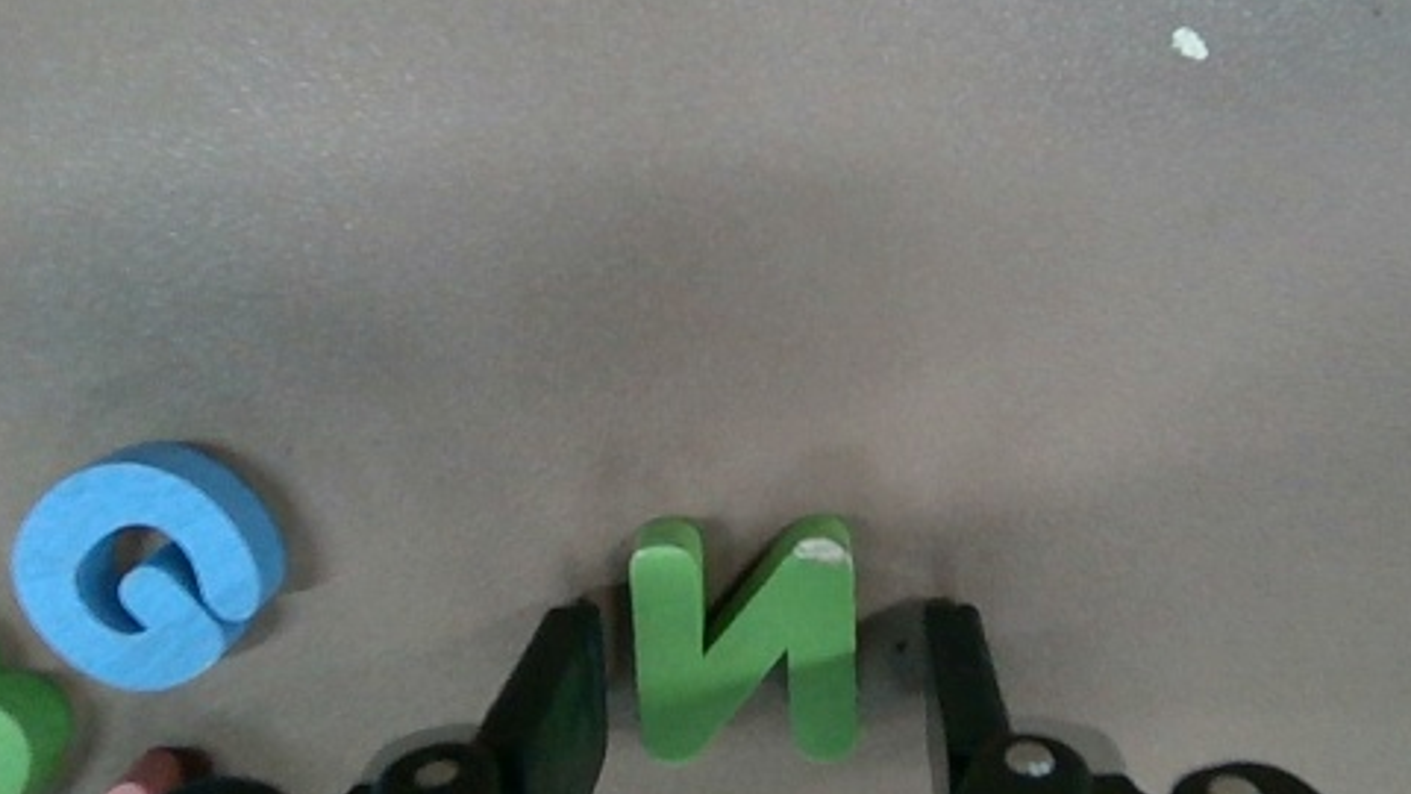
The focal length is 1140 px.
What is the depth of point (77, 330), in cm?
15.3
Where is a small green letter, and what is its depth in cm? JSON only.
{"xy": [792, 610], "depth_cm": 14.9}
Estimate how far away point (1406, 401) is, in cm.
15.2
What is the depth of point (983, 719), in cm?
12.6
